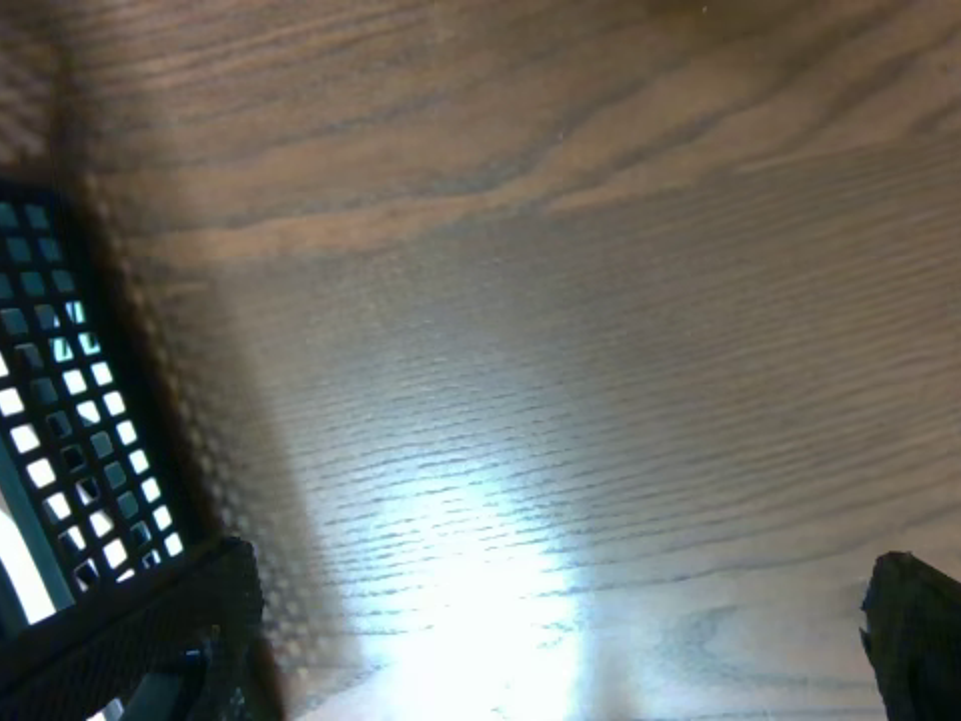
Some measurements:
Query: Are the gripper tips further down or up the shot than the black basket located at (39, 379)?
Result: In the shot, the gripper tips appear further down.
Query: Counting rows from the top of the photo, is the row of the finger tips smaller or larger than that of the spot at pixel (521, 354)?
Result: The row number is larger for the finger tips.
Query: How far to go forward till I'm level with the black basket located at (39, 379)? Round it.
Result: 0.12 m forward.
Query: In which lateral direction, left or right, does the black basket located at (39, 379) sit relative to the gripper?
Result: Easy: left.
